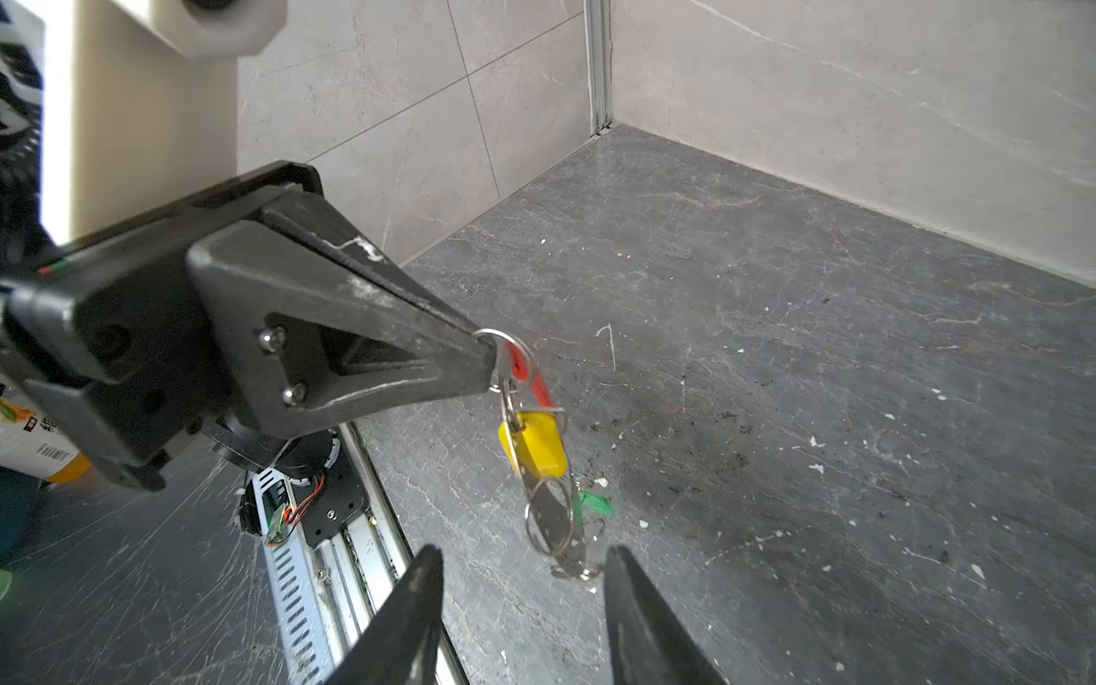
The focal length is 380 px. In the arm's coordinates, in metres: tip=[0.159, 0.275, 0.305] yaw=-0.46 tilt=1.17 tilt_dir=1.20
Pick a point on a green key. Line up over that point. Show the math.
Green key: at (595, 504)
Where the gripper would land: (591, 646)
Offset right in the picture ≈ 0.017 m
Offset up in the picture ≈ 0.101 m
Picture right, in the arm's axes = (cos(yaw), sin(yaw)) = (cos(-0.46), sin(-0.46)) = (0.896, -0.444)
Picture up, in the arm's axes = (-sin(yaw), cos(yaw)) = (0.444, 0.896)
Move = offset right × picture right + offset up × picture up = 0.017 × (0.896, -0.444) + 0.101 × (0.444, 0.896) = (0.060, 0.083) m
New position = tip + move = (0.159, 0.275) + (0.060, 0.083) = (0.219, 0.358) m
Length of the move = √(0.060² + 0.083²) = 0.102 m
Lined up to begin with (within 0.02 m)? 0.102 ≥ 0.02, so no
